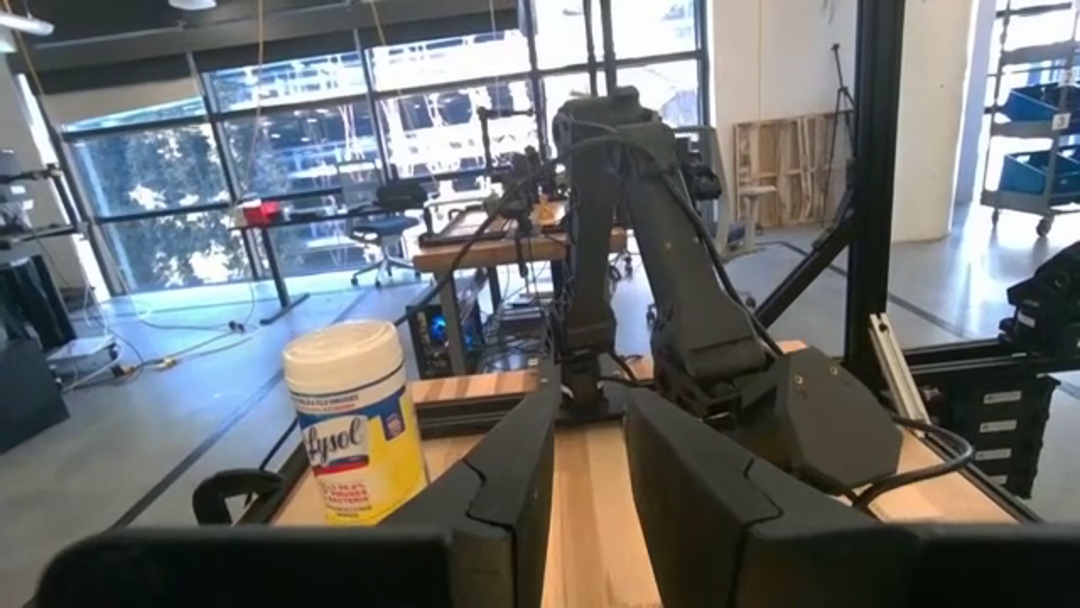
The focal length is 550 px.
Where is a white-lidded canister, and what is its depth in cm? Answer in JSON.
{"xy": [346, 382], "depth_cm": 47.0}
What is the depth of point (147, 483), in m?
2.351
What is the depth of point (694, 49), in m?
4.617
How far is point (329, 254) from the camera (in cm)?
474.7
